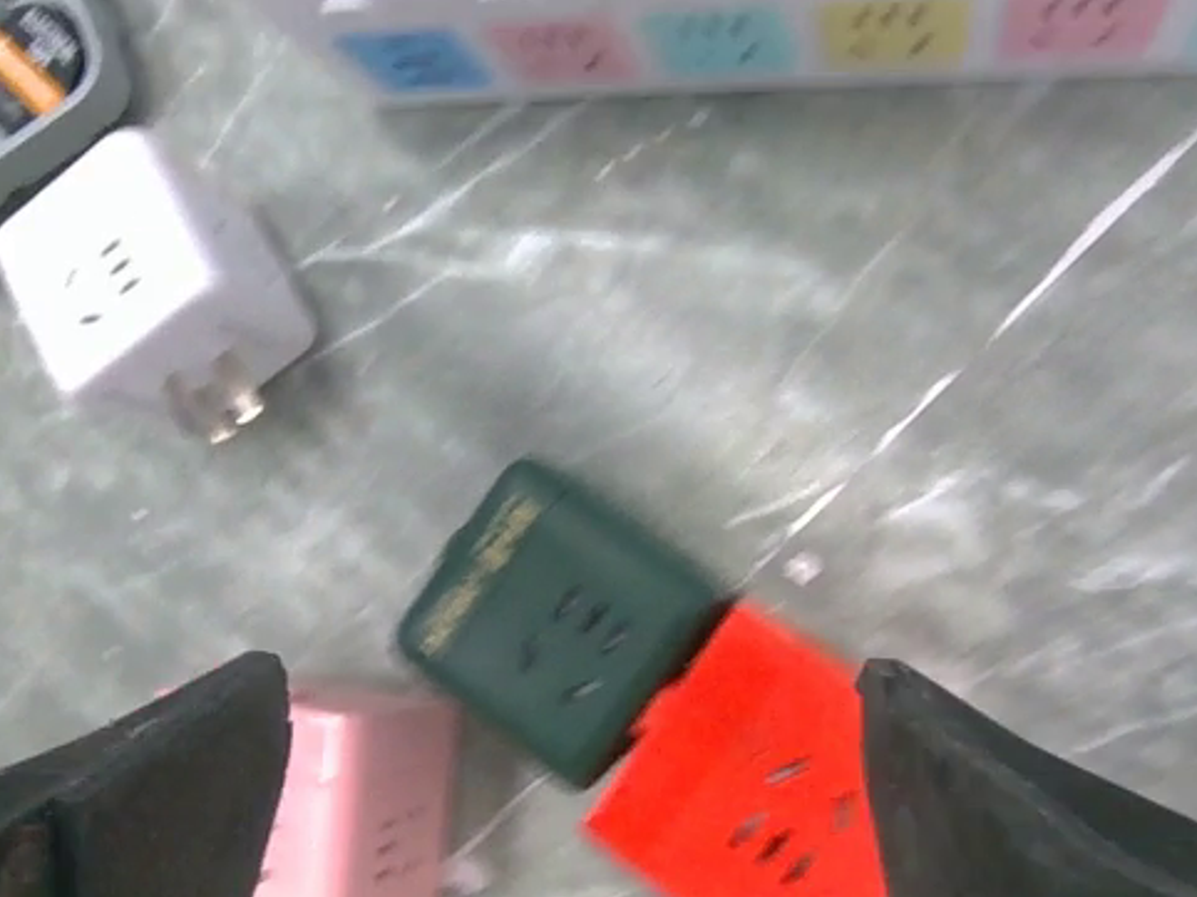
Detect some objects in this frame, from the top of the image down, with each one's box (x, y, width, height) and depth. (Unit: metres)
- pink block: [487, 20, 151, 64]; 0.280 m
- dark green block: [397, 460, 328, 328]; 0.237 m

